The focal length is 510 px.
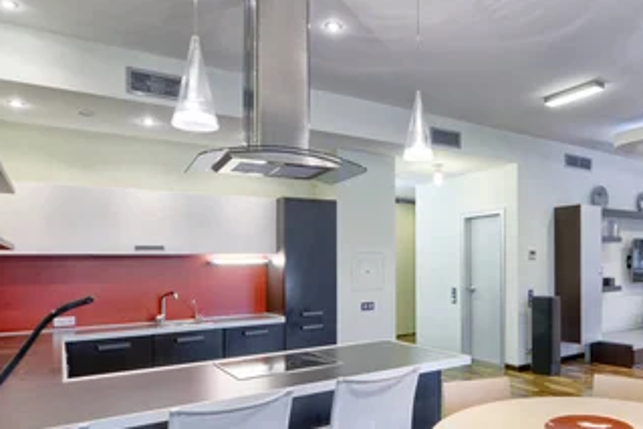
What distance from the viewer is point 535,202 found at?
20.4ft

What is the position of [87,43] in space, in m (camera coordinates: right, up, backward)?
(-1.56, 1.18, -4.08)

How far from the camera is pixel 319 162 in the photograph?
2.75 m

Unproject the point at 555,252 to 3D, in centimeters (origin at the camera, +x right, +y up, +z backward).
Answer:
(313, -51, -632)

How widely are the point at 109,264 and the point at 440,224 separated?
441 centimetres

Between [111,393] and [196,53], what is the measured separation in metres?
1.64

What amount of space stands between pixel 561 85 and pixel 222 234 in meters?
3.34

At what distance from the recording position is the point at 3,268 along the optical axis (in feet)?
14.6

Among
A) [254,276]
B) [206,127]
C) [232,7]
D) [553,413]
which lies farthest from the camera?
[254,276]

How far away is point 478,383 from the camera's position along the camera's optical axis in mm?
2496

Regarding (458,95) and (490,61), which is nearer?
(490,61)

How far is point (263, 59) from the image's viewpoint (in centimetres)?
292

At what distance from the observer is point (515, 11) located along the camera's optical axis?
124 inches

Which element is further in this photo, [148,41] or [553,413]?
[148,41]

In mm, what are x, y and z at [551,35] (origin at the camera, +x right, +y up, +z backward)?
(1622, 1259, -3428)

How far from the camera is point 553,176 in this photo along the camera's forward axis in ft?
21.2

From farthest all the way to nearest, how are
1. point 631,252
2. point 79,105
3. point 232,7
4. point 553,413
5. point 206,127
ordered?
point 631,252, point 79,105, point 232,7, point 206,127, point 553,413

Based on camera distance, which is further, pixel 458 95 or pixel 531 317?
pixel 531 317

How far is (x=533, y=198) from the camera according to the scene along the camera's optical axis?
6.19 metres

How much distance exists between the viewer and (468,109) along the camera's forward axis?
5238 millimetres

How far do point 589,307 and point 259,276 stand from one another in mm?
4114

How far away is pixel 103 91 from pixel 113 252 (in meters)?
1.27

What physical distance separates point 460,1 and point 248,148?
1.62 metres
